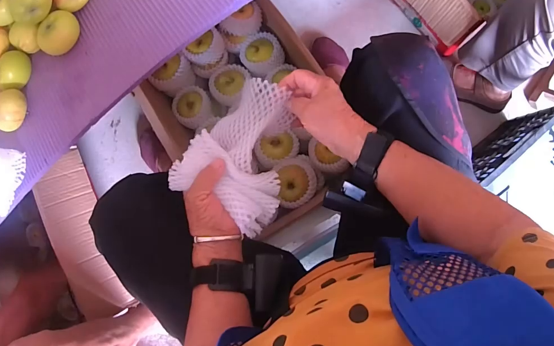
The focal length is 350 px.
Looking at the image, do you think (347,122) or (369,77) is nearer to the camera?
(347,122)

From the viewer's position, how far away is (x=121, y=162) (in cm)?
84.5

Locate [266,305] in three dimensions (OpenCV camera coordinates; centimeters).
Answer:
(-1.1, 15.4, 38.2)

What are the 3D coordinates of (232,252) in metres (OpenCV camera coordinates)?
(-0.052, 0.092, 0.390)

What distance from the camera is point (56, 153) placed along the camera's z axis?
0.403 meters

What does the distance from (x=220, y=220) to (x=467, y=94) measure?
0.686 m

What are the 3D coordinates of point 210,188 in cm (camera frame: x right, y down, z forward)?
(-7.5, 1.7, 38.8)

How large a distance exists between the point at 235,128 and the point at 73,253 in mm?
461

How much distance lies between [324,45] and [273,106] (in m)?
0.462

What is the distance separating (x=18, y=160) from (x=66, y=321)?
565mm

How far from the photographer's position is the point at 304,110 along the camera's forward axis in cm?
37.5

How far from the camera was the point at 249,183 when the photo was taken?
0.402 meters

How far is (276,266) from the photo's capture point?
400 millimetres

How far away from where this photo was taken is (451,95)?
0.355 meters

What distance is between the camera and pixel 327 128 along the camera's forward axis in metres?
0.366

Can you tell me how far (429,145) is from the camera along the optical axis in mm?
359

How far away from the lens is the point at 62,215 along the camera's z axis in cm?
61.2

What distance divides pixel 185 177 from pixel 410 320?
0.959 ft

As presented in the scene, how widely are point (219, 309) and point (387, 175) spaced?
22.9cm
